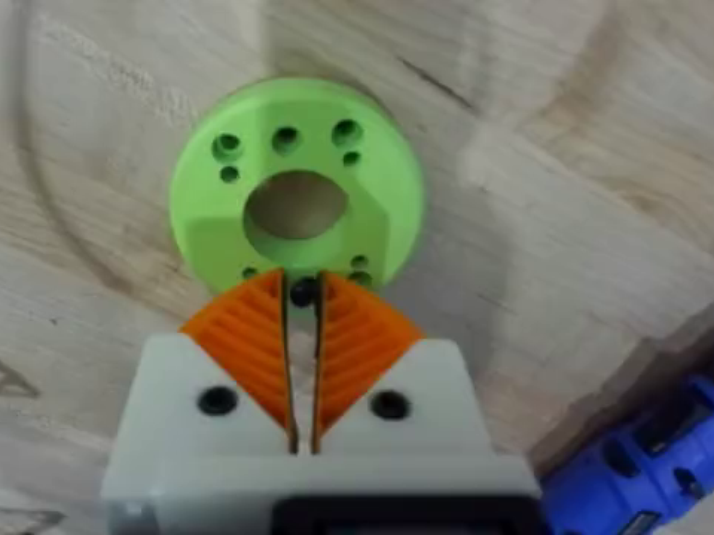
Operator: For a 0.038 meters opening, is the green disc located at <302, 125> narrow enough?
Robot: Nope.
